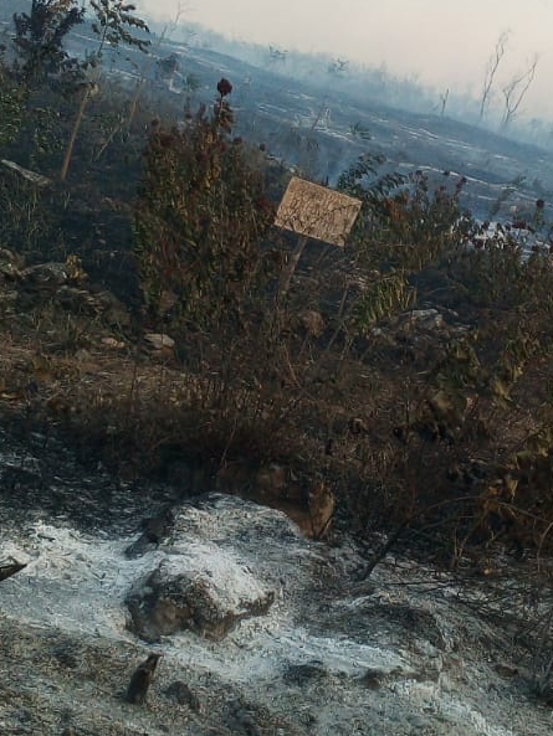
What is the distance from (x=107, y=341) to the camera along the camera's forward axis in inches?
272

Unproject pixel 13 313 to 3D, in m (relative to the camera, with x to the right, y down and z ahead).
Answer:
(-2.03, -0.43, 7.18)

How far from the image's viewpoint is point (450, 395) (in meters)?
4.17

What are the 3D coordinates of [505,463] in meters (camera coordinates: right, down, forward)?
(0.96, 0.40, 3.87)

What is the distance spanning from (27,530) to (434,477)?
193cm

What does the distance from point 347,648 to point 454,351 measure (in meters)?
1.46

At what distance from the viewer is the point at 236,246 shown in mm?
5385

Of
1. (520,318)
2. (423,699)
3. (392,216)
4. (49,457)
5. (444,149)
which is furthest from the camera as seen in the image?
(444,149)

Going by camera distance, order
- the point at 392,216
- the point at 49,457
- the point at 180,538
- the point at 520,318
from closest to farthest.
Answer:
1. the point at 180,538
2. the point at 49,457
3. the point at 520,318
4. the point at 392,216

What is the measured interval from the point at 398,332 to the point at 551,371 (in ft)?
7.93

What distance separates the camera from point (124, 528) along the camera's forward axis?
420cm

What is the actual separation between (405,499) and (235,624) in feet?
4.38

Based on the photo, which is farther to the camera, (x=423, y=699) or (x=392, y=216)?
(x=392, y=216)

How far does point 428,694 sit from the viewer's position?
128 inches

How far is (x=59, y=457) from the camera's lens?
188 inches

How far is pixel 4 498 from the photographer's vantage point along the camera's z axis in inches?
166

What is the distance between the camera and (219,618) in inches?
135

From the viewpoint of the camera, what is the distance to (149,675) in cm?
282

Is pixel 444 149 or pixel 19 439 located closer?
pixel 19 439

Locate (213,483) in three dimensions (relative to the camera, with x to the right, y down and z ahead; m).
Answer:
(-0.33, 0.60, 4.81)

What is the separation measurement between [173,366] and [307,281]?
2.32 meters

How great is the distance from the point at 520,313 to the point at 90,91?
13.1 meters

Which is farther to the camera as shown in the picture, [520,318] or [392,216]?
[392,216]
